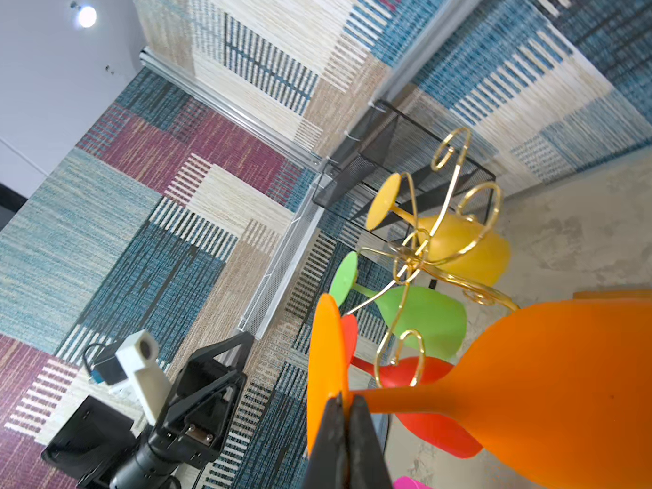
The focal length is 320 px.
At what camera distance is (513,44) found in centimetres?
46.5

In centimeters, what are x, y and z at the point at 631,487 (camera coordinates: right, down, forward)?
(10.4, 7.8, 10.4)

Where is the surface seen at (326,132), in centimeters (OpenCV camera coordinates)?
(0.4, -27.9, 83.9)

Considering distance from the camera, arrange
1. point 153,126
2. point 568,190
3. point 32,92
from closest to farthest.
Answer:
point 568,190 < point 153,126 < point 32,92

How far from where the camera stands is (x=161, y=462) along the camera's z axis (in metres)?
0.345

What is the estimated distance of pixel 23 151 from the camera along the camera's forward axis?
224.1 cm

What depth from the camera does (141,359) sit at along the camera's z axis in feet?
1.125

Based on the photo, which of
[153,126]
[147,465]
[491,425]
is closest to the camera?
[491,425]

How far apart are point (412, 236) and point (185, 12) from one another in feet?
2.283

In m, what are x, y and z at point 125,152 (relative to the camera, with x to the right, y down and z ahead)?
(-0.504, -0.219, 0.828)

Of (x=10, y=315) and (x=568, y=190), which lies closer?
(x=568, y=190)

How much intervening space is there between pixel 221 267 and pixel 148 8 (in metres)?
0.584

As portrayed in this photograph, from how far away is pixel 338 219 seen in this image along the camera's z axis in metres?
0.993

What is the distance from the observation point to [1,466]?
667 mm

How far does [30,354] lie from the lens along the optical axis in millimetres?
707

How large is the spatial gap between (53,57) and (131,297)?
2.140m

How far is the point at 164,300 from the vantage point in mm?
803

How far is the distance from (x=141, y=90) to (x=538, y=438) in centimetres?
104.7

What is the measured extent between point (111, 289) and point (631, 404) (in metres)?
0.898

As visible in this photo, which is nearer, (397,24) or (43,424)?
(397,24)

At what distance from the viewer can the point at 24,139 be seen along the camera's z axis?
7.188 feet

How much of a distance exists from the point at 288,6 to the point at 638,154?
2.081ft

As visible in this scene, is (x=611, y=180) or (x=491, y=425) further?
(x=611, y=180)
